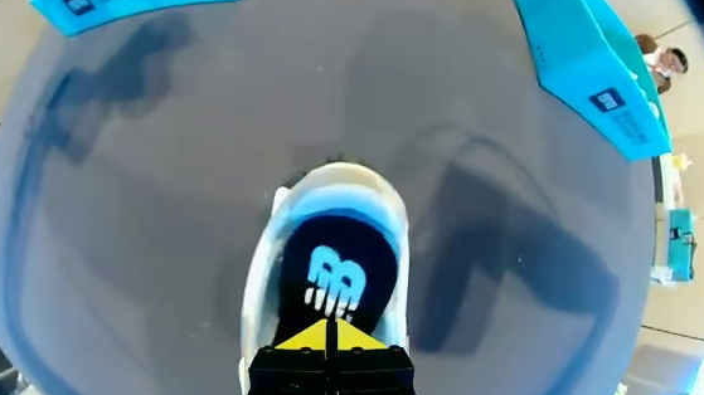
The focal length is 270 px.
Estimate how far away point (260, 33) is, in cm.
21.6
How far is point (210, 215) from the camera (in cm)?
21.0
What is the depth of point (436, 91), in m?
0.23
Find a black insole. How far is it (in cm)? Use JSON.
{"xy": [321, 248], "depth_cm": 12.3}
